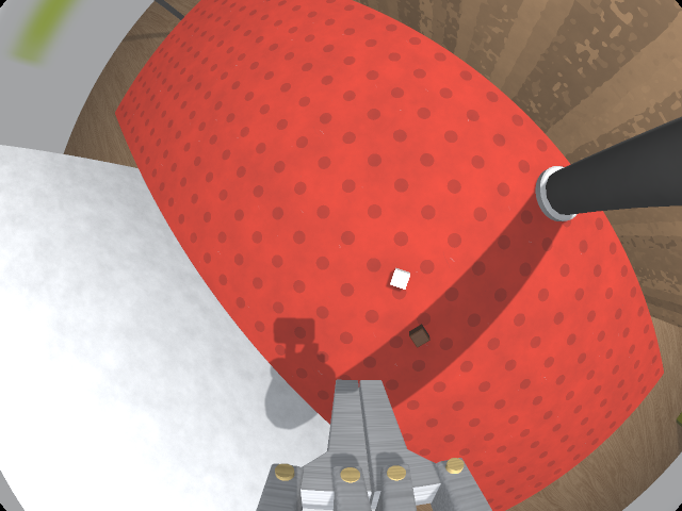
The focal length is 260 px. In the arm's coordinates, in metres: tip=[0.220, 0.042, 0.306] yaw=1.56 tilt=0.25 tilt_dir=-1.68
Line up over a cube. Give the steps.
Cube: at (400, 278)
Going straight down, the gripper lands at: (394, 279)
Error right in the picture ≈ 0.008 m
Error up in the picture ≈ 0.002 m
Picture right, in the arm's axes = (cos(yaw), sin(yaw)) = (cos(1.56), sin(1.56)) = (0.011, 1.000)
Picture up, in the arm's axes = (-sin(yaw), cos(yaw)) = (-1.000, 0.011)
Move = error right × picture right + error up × picture up = 0.008 × (0.011, 1.000) + 0.002 × (-1.000, 0.011) = (-0.002, 0.008) m
Goal = tip + move = (0.220, 0.042) + (-0.002, 0.008) = (0.218, 0.050) m
Distance to move = √((-0.002)² + 0.008²) = 0.008 m
Lined up to begin with (within 0.02 m)? 0.008 < 0.02, so yes
